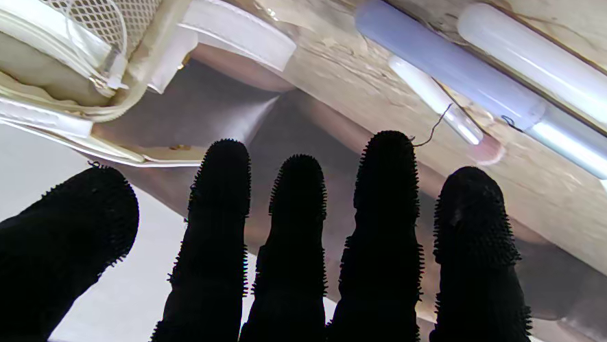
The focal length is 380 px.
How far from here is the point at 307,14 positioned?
202 mm

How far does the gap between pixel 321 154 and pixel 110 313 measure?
1.094ft

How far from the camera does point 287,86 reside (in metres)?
0.51

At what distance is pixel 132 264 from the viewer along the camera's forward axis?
1.515 feet

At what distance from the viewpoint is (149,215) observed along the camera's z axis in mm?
469

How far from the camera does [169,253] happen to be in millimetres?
470

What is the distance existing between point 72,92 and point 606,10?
207 mm

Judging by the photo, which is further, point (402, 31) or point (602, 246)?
point (602, 246)

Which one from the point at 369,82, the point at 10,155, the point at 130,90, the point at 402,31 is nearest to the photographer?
the point at 402,31

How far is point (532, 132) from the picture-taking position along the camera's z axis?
156 millimetres

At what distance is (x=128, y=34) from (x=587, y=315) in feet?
2.11

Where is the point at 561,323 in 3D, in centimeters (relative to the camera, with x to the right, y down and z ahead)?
(34.6, 20.5, 52.6)

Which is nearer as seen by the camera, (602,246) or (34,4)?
(34,4)

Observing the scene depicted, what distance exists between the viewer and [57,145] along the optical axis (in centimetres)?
46.0

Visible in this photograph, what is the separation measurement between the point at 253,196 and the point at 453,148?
0.26 m

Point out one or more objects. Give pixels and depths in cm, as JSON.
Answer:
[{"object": "lavender tube", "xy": [448, 69], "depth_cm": 14.9}, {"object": "thin stick", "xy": [441, 104], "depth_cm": 21.1}]

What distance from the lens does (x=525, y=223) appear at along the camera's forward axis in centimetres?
49.9

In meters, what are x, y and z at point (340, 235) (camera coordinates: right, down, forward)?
(0.047, 0.084, 0.497)
